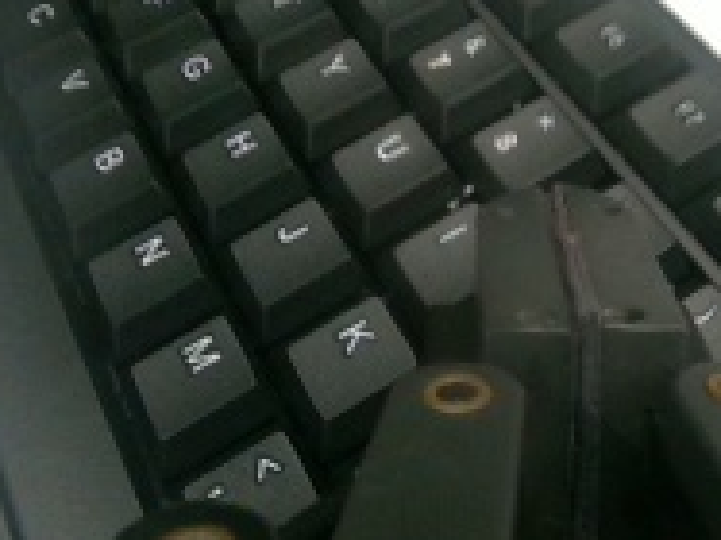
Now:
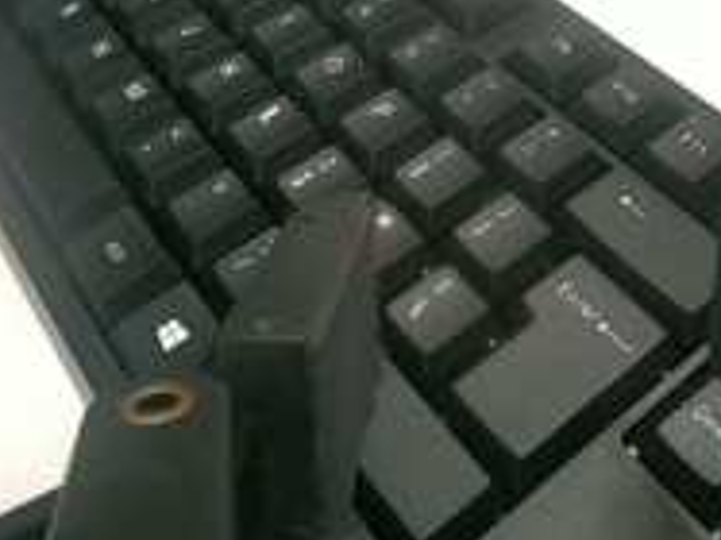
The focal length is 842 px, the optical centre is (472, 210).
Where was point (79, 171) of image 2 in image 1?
[100, 517]
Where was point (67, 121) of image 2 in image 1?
[89, 397]
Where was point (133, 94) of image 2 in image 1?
[194, 362]
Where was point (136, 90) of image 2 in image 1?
[201, 355]
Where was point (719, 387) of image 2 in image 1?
out of view
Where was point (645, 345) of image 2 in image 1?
out of view
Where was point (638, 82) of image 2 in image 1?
out of view
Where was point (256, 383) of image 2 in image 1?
on the gripper
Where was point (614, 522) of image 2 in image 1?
out of view
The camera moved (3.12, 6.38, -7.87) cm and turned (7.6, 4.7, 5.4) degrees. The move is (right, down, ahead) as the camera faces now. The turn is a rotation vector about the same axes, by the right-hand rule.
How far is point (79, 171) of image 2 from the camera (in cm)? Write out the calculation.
In image 1: (100, 517)
Lens distortion: small
Corrected for the turn = (100, 517) rotated by (-7.6, -4.7, -5.4) degrees = (26, 709)
Shift in y = 709 - 171 = 538 px
Pixels from centre = 709 - 210 = 499 px
Depth = (focal length * move down - pixels from centre * move ahead) / shift = (842 * 6.38 - 499 * (-7.87)) / 538 = (5371.96 - (-3927.13)) / 538 = 9299.09 / 538 = 17.3 cm
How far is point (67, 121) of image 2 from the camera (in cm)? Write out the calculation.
In image 1: (89, 397)
Lens distortion: small
Corrected for the turn = (89, 397) rotated by (-7.6, -4.7, -5.4) degrees = (10, 572)
Shift in y = 572 - 121 = 451 px
Pixels from centre = 572 - 210 = 362 px
Depth = (focal length * move down - pixels from centre * move ahead) / shift = (842 * 6.38 - 362 * (-7.87)) / 451 = (5371.96 - (-2848.94)) / 451 = 8220.9 / 451 = 18.2 cm
